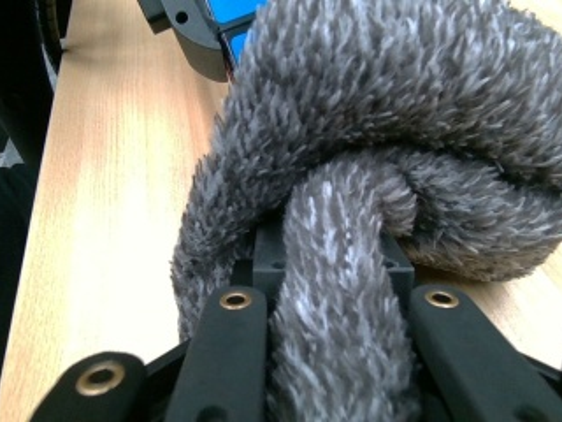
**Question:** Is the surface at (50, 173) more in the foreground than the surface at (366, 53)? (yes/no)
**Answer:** no

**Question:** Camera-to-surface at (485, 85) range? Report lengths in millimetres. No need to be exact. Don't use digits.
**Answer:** seventy-three millimetres

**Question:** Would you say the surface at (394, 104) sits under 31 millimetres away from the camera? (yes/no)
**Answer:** no

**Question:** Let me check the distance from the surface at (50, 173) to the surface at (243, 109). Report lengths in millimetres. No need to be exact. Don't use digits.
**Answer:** one hundred seventy-five millimetres

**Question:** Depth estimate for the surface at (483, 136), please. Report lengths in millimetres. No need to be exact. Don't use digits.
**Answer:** eighty-one millimetres

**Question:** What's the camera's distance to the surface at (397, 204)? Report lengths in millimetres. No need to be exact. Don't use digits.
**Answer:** eighty-seven millimetres

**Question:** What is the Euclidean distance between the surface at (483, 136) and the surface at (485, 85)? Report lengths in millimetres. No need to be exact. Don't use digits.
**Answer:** twelve millimetres

